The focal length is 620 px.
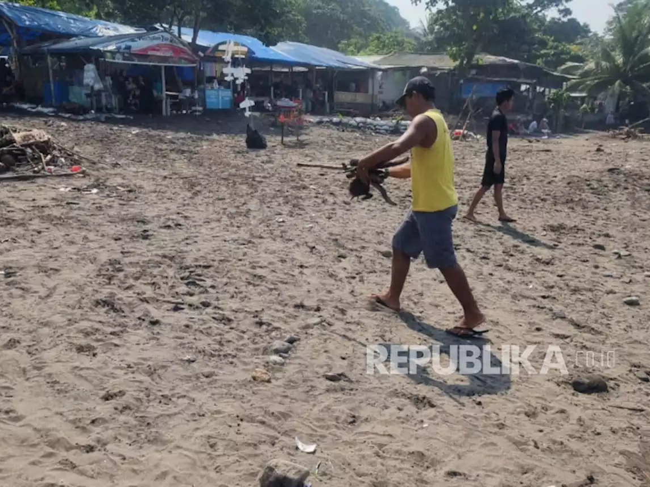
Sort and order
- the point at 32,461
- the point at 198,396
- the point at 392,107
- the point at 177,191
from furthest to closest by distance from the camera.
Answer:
the point at 392,107 > the point at 177,191 > the point at 198,396 > the point at 32,461

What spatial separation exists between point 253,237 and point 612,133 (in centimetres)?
2240

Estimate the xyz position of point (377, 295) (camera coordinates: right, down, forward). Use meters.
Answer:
(0.40, 0.40, 4.73)

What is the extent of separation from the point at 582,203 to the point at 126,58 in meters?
14.4

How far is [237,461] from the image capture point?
108 inches

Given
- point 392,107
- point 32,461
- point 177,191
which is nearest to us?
point 32,461

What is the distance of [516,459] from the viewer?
2.97 m

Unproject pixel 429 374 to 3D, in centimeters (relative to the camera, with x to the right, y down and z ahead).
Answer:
(63, 79, 373)

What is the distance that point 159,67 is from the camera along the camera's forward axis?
69.8ft

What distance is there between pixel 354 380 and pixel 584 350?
177cm

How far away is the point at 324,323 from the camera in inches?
170

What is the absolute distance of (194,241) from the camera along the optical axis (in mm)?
6052

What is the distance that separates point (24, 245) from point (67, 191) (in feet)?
8.59

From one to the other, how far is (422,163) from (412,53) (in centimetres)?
3292

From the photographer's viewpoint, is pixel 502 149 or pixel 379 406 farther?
pixel 502 149

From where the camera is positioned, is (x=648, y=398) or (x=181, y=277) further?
(x=181, y=277)

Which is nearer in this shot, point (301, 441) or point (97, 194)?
point (301, 441)

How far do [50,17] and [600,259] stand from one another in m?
21.9

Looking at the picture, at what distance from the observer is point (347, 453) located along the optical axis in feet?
9.49

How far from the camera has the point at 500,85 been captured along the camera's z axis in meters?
28.0

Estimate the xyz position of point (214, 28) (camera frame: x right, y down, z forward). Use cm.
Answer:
(-591, -1145, 3281)

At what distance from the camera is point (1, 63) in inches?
825

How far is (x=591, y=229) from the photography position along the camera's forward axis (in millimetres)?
7825
